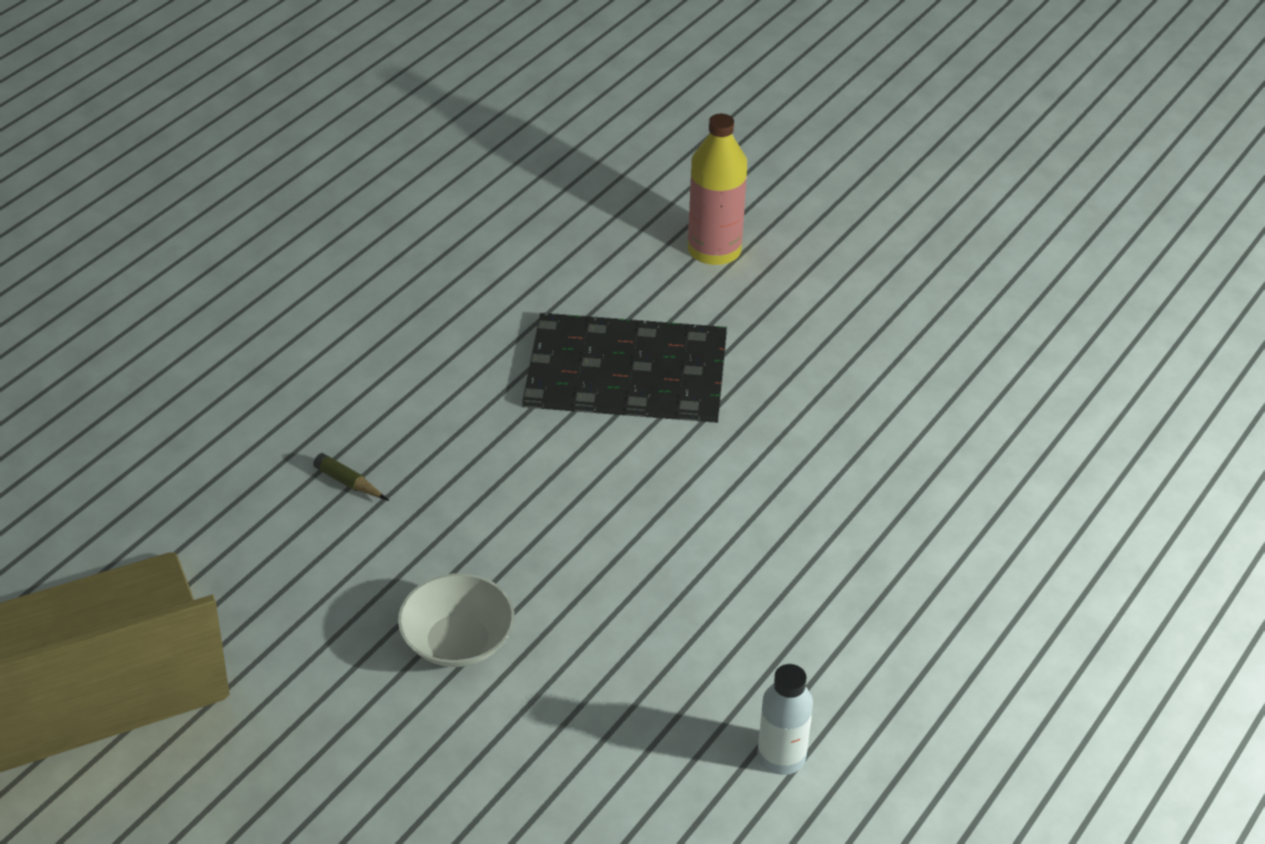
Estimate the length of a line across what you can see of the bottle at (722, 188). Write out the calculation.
Physical span ≈ 6.5 cm
Endpoints: (690, 187), (744, 190)
Apparent span = √((744 − 690)² + (190 − 187)²) = 54 px
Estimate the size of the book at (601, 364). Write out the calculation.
Physical span ≈ 22.3 cm
Endpoints: (531, 359), (722, 374)
Apparent span = √((722 − 531)² + (374 − 359)²) = 192 px
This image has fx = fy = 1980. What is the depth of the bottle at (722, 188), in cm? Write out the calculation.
Distance from the camera = focal length × physical span / apparent span = 1980 × 6.5 / 54 = 238.3 cm
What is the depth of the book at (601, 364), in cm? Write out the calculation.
Distance from the camera = focal length × physical span / apparent span = 1980 × 22.3 / 192 = 230.0 cm
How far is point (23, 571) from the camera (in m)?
2.08
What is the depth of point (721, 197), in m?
2.38
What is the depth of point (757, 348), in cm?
234.6
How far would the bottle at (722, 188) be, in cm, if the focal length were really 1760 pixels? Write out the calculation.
Distance from the camera = focal length × physical span / apparent span = 1760 × 6.5 / 54 = 211.9 cm
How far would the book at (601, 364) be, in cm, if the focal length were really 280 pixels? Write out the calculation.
Distance from the camera = focal length × physical span / apparent span = 280 × 22.3 / 192 = 32.5 cm
